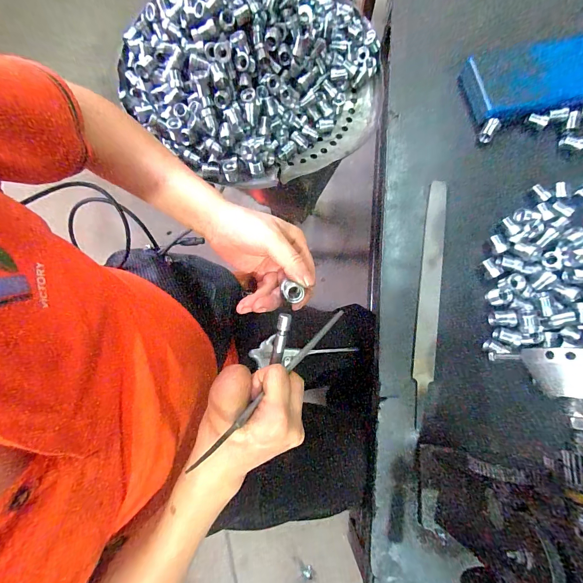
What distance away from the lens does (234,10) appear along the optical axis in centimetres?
41.1

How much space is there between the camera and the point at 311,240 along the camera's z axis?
1.052 metres

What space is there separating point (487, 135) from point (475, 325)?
251 mm

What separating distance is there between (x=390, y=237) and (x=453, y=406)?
20.9 cm

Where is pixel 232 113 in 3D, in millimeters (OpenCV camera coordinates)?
(-78, -236, 422)

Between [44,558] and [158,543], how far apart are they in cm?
8.9

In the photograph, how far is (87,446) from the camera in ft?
0.709

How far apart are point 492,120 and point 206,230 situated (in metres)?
0.393

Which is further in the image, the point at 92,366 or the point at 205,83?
the point at 205,83

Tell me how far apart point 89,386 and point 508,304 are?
1.397ft

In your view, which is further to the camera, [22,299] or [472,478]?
[472,478]

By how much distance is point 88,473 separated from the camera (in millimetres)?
217

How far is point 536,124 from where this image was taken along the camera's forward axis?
0.421 meters

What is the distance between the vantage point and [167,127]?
1.429ft

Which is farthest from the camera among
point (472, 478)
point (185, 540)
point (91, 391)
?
point (472, 478)

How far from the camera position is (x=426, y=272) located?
0.395 m

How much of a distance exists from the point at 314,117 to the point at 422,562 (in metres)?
0.572

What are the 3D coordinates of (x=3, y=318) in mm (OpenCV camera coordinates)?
(-162, 15, 180)

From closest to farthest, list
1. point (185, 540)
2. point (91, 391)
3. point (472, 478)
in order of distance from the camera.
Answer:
point (91, 391) < point (185, 540) < point (472, 478)

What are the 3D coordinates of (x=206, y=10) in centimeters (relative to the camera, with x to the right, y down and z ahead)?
(-10.9, -36.0, 40.8)

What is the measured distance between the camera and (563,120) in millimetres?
422

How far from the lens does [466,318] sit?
387mm

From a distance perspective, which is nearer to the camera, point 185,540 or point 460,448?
point 185,540
